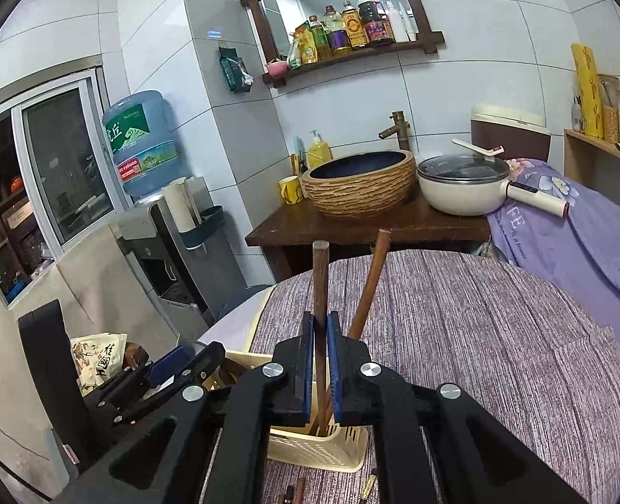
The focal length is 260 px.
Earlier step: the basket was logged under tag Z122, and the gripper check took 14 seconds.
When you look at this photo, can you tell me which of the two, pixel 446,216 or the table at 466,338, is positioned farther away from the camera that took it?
pixel 446,216
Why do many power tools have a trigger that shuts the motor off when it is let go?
It stops the tool quickly if the user loses their grip, which helps prevent injuries.
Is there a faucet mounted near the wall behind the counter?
Yes
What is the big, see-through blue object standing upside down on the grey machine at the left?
A water cooler bottle
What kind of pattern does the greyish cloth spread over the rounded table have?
Thin streaky stripes
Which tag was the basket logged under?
Z122
